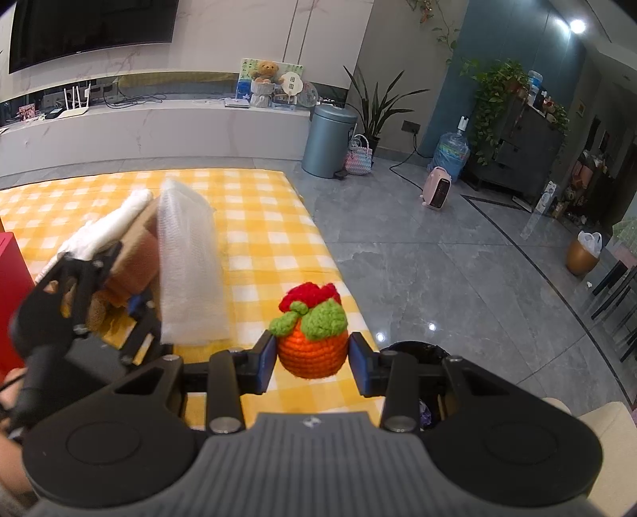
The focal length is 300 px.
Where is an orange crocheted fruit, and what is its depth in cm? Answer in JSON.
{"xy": [306, 360], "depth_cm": 11.6}
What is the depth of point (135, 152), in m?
1.382
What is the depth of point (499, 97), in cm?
174.3
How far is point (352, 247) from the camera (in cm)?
117.4
